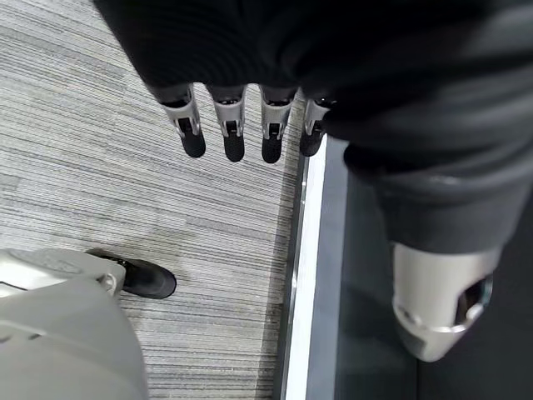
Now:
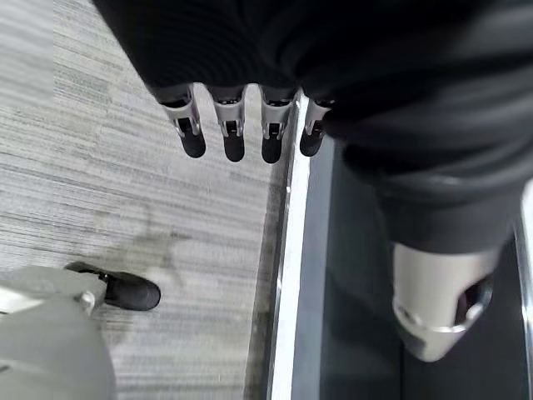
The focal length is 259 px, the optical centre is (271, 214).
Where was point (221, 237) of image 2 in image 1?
[235, 228]
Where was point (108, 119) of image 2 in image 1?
[124, 107]
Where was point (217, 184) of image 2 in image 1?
[232, 174]
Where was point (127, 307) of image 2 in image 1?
[144, 295]
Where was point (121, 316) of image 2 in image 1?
[137, 303]
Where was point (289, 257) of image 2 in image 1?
[305, 249]
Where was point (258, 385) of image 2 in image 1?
[272, 378]
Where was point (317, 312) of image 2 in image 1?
[333, 305]
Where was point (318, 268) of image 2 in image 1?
[334, 261]
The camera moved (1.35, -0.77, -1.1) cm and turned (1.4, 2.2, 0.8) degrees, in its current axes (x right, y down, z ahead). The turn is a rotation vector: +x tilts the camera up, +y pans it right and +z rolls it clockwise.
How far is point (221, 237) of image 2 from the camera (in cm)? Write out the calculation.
Same point in image 1: (235, 228)
Lens distortion: small
Corrected for the turn = (235, 228) rotated by (-1.4, -2.2, -0.8) degrees = (225, 235)
Parallax in x = 225 - 221 = 4 px, too small to triangulate
Estimated depth ≈ 67.1 cm
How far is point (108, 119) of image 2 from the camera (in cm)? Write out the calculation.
Same point in image 1: (124, 107)
Lens distortion: small
Corrected for the turn = (124, 107) rotated by (-1.4, -2.2, -0.8) degrees = (111, 114)
Parallax in y = 114 - 119 = -5 px, too small to triangulate
Estimated depth ≈ 61.4 cm
